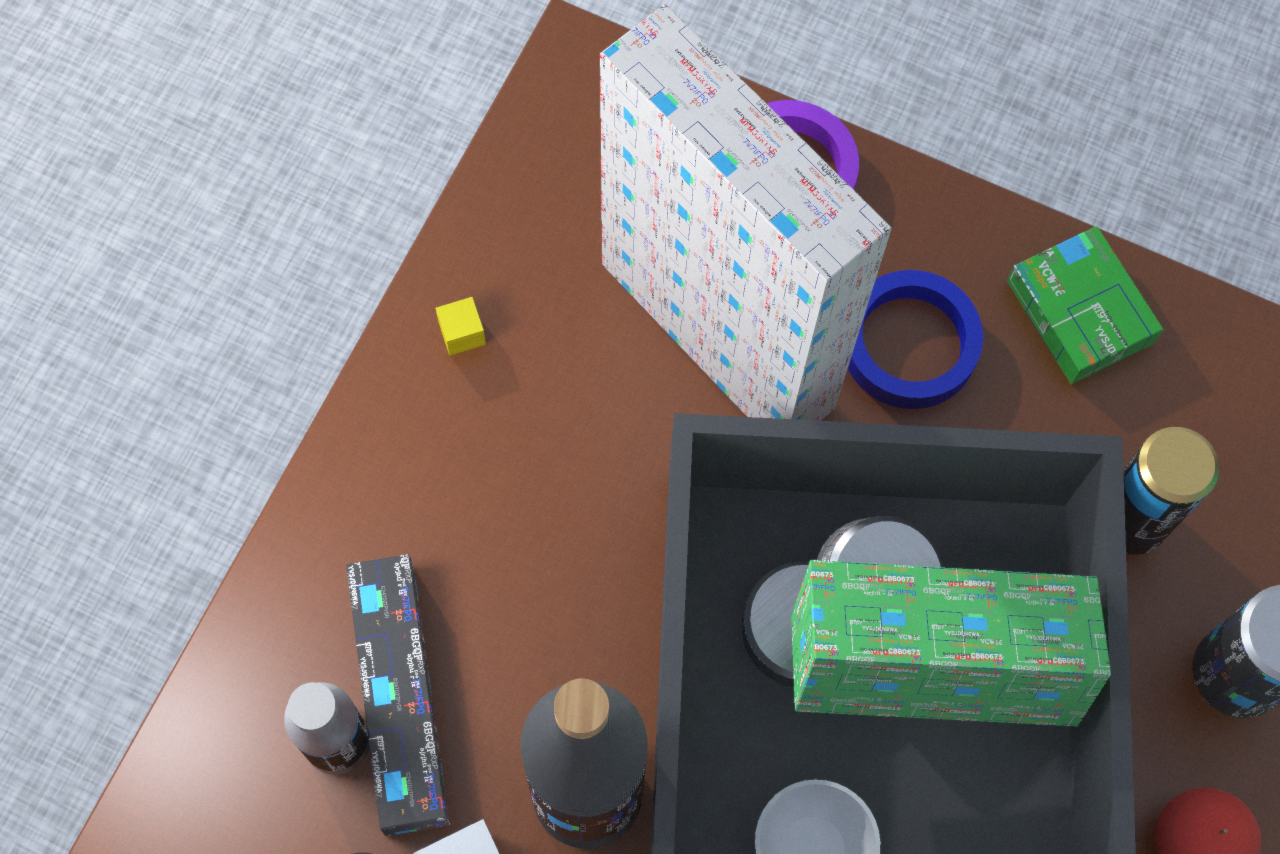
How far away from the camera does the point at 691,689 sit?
1.38 meters

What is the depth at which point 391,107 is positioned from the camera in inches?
93.84

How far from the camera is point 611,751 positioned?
3.742ft

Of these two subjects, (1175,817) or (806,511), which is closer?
(1175,817)

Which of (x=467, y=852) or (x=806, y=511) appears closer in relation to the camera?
(x=467, y=852)

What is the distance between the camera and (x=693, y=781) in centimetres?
135.9

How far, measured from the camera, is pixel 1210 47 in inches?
95.54

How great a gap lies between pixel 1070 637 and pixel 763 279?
11.70 inches

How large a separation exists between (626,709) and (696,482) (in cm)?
28.3

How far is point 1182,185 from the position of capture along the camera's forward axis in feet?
7.75

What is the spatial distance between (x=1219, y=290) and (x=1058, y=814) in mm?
420

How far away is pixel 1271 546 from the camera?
142.4 cm

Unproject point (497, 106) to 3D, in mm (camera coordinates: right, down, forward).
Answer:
(-110, -248, 1533)

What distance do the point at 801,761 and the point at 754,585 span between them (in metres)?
0.13

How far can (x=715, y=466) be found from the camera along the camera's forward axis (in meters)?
1.39

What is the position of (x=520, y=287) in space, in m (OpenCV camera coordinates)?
(-0.090, -0.105, 1.483)

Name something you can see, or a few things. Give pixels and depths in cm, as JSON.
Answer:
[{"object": "box", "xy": [1084, 305], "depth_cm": 145.2}]

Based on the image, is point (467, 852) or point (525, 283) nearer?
point (467, 852)
